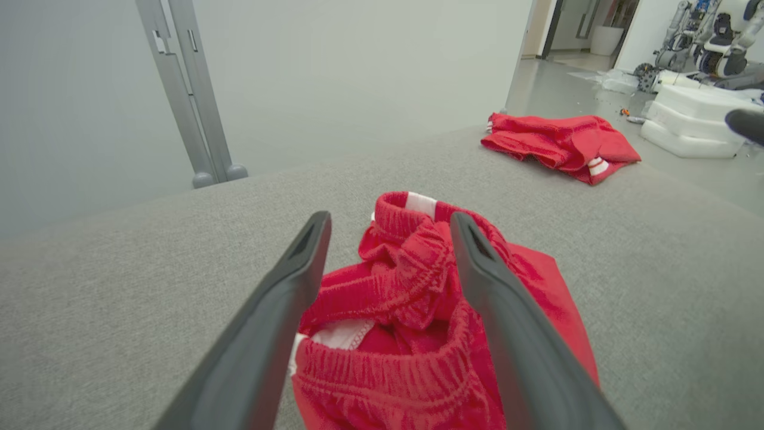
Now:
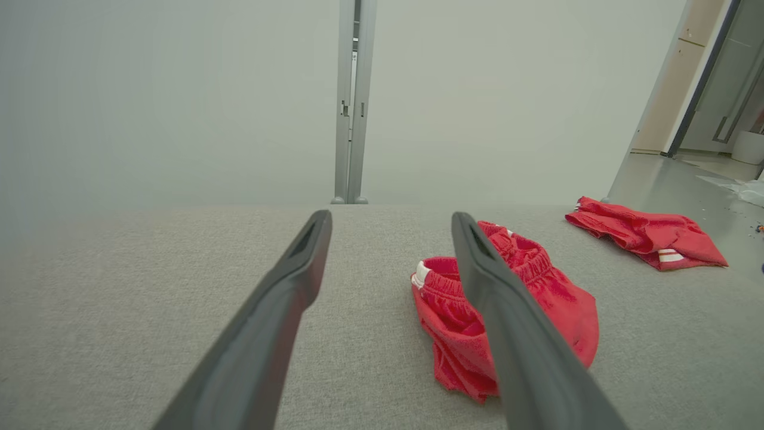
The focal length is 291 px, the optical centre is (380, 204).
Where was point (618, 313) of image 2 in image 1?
[574, 261]
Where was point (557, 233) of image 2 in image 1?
[477, 165]
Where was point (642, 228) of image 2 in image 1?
[568, 140]
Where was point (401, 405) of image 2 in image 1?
out of view
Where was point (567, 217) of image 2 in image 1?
[483, 142]
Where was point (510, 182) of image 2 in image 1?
[411, 109]
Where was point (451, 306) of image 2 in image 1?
[355, 407]
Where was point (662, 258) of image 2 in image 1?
[593, 170]
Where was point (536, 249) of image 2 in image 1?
[482, 231]
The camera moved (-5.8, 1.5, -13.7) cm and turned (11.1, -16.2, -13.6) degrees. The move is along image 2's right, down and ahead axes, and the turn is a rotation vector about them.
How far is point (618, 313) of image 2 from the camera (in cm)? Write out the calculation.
Match in image 1: (574, 261)
Lens distortion: small
Without the rotation = (574, 261) rotated by (-11.1, 16.2, 13.6) degrees = (716, 426)
Shift in y = 426 - 313 = 113 px
Pixels from centre = 426 - 204 = 222 px
Depth = (focal length * move down - pixels from centre * move ahead) / shift = (291 * 1.5 - 222 * (-13.7)) / 113 = (436.5 - (-3041.4)) / 113 = 3477.9 / 113 = 30.8 cm
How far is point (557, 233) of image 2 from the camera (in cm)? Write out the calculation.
Match in image 1: (477, 165)
Lens distortion: small
Without the rotation = (477, 165) rotated by (-11.1, 16.2, 13.6) degrees = (581, 258)
Shift in y = 258 - 233 = 25 px
Pixels from centre = 258 - 204 = 54 px
Depth = (focal length * move down - pixels from centre * move ahead) / shift = (291 * 1.5 - 54 * (-13.7)) / 25 = (436.5 - (-739.8)) / 25 = 1176.3 / 25 = 47.1 cm
